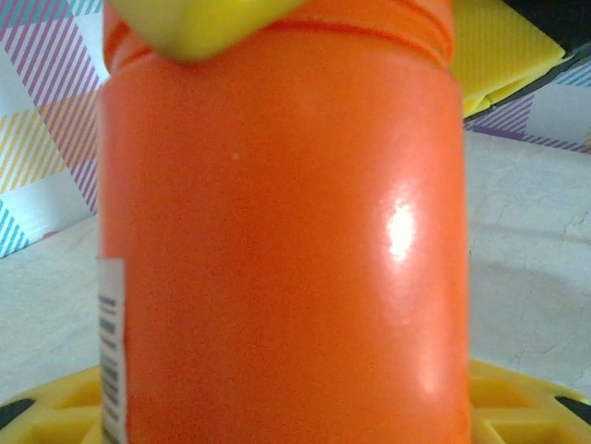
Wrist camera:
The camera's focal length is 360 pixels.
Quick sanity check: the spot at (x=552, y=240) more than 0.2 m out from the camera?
yep
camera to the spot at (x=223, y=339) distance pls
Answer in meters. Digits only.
0.044
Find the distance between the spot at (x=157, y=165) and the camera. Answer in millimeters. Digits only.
45
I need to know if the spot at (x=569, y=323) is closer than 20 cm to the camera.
nope
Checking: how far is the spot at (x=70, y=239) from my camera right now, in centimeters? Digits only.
50.2
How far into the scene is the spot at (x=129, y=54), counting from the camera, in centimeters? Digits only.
4.9
